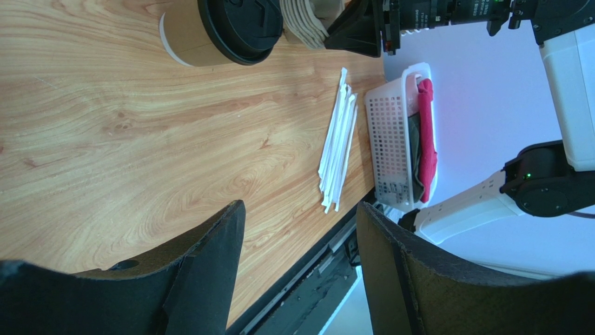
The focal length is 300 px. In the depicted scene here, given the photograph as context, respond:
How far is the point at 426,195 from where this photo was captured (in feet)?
2.205

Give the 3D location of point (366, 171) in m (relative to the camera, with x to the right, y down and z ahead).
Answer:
(0.155, 0.004, 0.717)

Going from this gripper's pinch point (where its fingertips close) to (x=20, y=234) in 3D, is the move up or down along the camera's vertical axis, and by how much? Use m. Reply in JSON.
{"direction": "down", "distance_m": 0.029}

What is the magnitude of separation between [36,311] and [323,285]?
561 millimetres

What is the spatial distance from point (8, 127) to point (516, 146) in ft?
3.023

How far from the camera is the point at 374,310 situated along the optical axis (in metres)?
0.111

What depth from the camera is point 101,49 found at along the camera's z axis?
263mm

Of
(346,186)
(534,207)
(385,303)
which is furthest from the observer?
(346,186)

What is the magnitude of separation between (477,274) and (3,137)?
297 millimetres

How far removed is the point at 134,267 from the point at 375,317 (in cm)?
8.3

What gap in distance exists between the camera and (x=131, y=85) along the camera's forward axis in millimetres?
284

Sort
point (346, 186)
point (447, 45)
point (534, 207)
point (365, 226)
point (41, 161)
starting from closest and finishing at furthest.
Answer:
point (365, 226) < point (41, 161) < point (534, 207) < point (346, 186) < point (447, 45)

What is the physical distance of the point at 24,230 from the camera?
0.735 feet

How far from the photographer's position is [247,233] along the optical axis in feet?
1.339

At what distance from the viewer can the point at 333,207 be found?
594 mm

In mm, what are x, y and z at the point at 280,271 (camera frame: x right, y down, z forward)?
(-33, 156, 466)

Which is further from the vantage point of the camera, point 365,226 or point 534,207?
point 534,207

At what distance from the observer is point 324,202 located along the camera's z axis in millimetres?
560

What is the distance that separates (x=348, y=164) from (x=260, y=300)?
329 millimetres

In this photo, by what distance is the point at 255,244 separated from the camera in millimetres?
422

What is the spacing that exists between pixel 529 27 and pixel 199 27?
745 mm

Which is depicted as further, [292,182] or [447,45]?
[447,45]

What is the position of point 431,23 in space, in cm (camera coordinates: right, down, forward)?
(14.6, -16.5, 33.7)

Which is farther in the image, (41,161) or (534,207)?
(534,207)

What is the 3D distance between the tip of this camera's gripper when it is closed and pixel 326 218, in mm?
432

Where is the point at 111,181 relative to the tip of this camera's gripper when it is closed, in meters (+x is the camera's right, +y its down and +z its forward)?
(-0.172, -0.009, 0.122)

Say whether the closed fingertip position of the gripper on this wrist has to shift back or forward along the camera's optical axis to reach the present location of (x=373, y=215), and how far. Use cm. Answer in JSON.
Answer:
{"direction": "back", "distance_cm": 3.0}
